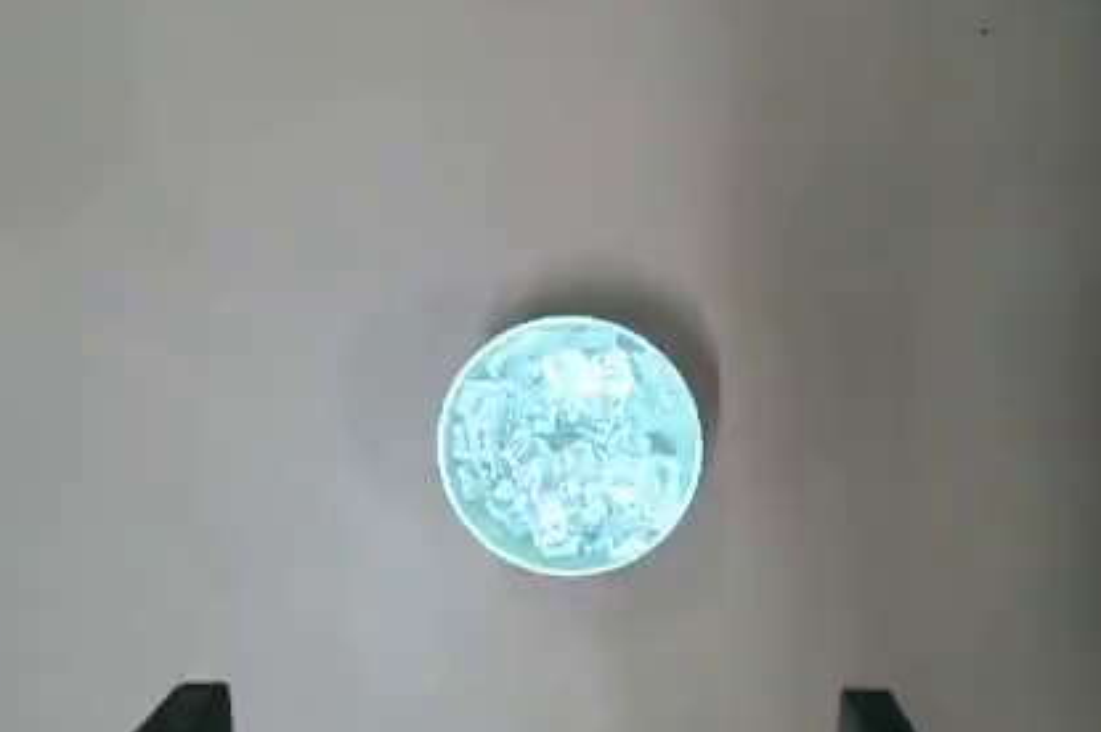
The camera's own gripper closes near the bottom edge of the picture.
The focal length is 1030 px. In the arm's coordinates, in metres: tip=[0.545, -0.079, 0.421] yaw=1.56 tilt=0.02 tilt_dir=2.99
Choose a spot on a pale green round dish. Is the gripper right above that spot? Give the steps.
Pale green round dish: pixel (571, 428)
Going straight down, the gripper lands at: (590, 390)
Error right in the image ≈ -0.010 m
Error up in the image ≈ -0.020 m
Image right, in the arm's axes = (cos(yaw), sin(yaw)) = (cos(1.56), sin(1.56)) = (0.011, 1.000)
Image up, in the arm's axes = (-sin(yaw), cos(yaw)) = (-1.000, 0.011)
Move = error right × image right + error up × image up = -0.010 × (0.011, 1.000) + (-0.020) × (-1.000, 0.011) = (0.020, -0.010) m
New position = tip + move = (0.545, -0.079) + (0.020, -0.010) = (0.565, -0.089) m
Distance to move = √(0.020² + (-0.010)²) = 0.022 m
Lined up (within 0.02 m)? 0.022 ≥ 0.02, so no
